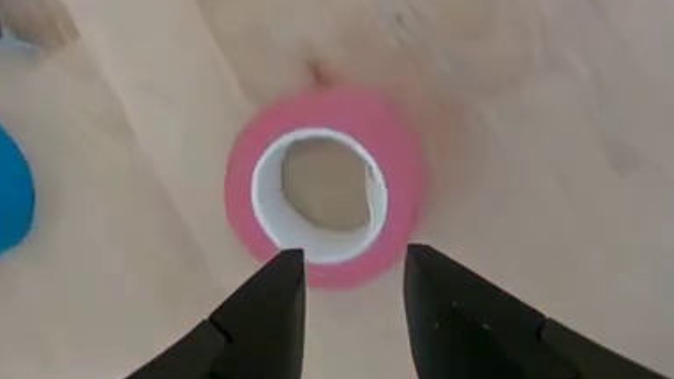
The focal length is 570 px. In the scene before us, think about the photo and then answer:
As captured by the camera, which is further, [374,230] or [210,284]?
[210,284]

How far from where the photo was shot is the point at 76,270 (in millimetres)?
235

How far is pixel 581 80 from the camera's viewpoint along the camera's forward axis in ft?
0.560

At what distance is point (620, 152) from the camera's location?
0.174m

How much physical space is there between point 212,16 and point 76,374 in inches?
6.72

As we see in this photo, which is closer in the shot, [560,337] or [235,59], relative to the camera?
[560,337]

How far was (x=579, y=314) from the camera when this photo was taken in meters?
0.189

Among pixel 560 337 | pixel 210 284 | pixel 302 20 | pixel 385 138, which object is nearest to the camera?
pixel 560 337

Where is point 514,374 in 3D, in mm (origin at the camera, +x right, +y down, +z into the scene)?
(19, 20, 65)

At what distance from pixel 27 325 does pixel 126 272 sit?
64 mm

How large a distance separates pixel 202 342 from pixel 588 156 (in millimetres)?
144

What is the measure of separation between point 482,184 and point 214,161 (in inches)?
3.68

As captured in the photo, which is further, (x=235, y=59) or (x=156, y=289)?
(x=156, y=289)

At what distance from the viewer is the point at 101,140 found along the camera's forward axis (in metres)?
0.216

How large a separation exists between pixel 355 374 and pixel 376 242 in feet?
0.227

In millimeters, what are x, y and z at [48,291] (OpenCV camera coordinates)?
(-126, 45, 242)

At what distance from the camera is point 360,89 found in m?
0.185

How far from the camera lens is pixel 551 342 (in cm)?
6.9

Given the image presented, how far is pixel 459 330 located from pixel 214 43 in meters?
0.147

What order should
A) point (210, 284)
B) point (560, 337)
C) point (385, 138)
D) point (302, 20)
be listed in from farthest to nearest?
point (210, 284)
point (302, 20)
point (385, 138)
point (560, 337)

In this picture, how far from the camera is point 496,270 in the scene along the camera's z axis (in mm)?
192

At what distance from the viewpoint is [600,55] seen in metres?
0.168

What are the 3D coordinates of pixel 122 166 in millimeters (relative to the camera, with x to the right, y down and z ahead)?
(-83, -9, 216)
